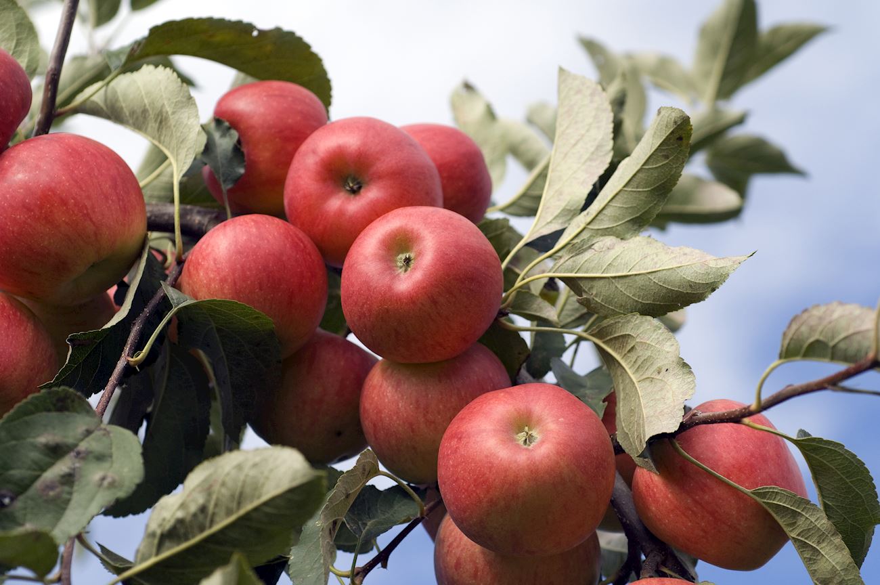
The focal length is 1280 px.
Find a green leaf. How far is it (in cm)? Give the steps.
Pixel: (237, 50)
Edge pixels: (135, 41), (325, 71)
Size in pixels = √((325 − 135)² + (71 − 41)²) = 192 px
Physical size ≈ 9.2 cm
Depth = focal length × physical size / size in pixels = 1280 × 9.2 / 192 = 61.3 cm
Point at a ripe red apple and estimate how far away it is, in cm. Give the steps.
Pixel: (527, 470)
Edge pixels: (439, 459), (613, 482)
Size in pixels = √((613 − 439)² + (482 − 459)²) = 176 px
Physical size ≈ 6.6 cm
Depth = focal length × physical size / size in pixels = 1280 × 6.6 / 176 = 48.0 cm
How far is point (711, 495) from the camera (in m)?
0.495
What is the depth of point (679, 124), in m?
0.523
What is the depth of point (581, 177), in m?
0.573
